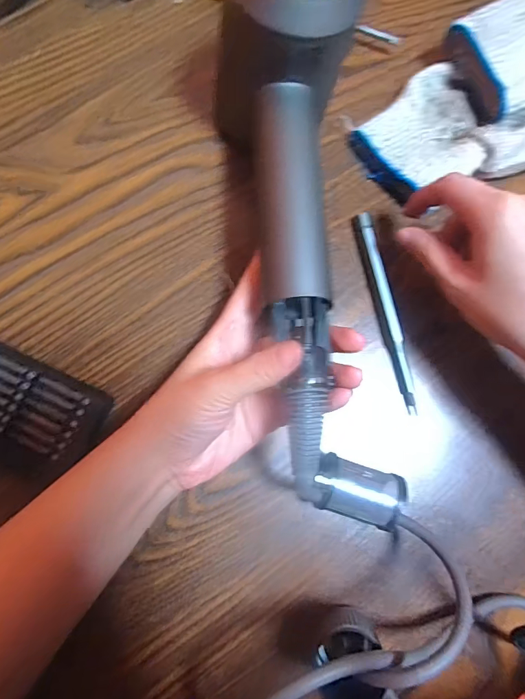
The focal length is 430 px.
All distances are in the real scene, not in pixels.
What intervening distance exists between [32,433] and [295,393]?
155 millimetres

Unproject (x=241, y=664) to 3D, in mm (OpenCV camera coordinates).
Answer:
(-12, 185, 253)

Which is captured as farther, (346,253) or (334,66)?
(346,253)

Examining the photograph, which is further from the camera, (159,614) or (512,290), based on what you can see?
(159,614)

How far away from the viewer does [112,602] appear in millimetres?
246

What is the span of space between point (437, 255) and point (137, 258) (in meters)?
0.18

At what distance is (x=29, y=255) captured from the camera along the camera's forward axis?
275 mm

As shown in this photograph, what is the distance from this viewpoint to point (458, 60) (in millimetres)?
300

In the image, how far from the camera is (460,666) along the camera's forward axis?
10.35 inches

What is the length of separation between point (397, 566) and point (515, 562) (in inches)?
2.99

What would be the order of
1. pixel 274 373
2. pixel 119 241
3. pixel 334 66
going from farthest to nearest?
1. pixel 119 241
2. pixel 334 66
3. pixel 274 373

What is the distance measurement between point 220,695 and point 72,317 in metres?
0.24

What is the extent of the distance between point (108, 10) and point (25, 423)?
28.7cm

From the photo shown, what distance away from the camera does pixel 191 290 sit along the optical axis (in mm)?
281

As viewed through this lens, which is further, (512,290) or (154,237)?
(154,237)

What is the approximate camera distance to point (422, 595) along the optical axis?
0.27m

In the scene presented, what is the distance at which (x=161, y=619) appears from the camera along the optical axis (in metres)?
0.25

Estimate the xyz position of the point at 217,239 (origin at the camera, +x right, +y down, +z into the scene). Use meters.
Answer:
(-0.030, -0.074, 0.289)

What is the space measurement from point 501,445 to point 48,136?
366mm

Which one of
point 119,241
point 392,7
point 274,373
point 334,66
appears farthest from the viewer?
point 392,7

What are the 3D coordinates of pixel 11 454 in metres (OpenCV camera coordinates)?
(-0.144, 0.061, 0.248)

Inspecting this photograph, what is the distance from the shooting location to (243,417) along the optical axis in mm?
244

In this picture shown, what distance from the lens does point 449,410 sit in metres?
0.29
